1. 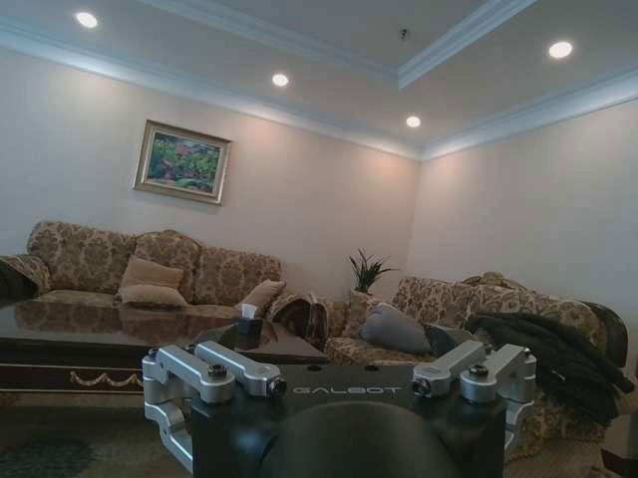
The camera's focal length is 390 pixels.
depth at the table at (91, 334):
1.66 metres
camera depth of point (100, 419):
1.99 metres
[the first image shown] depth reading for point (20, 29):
3.31 metres
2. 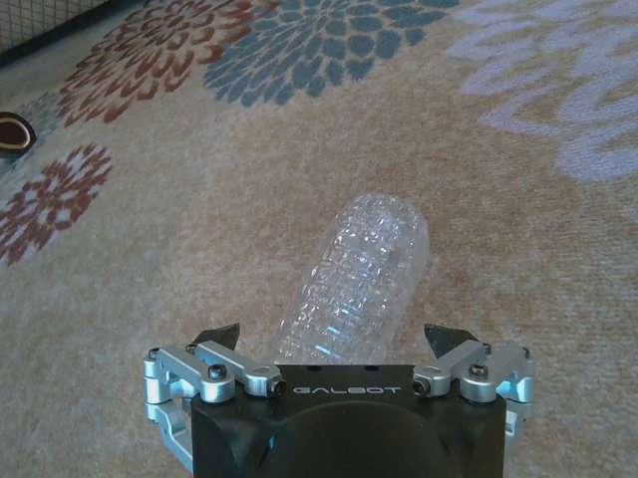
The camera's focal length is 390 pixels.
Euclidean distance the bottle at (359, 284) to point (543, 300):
0.11 metres
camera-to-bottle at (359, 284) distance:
0.23 metres
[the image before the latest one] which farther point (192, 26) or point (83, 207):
point (83, 207)
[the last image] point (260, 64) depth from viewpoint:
0.54 metres
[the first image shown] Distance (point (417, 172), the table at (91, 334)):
4.06 metres
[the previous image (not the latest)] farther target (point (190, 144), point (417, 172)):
point (417, 172)
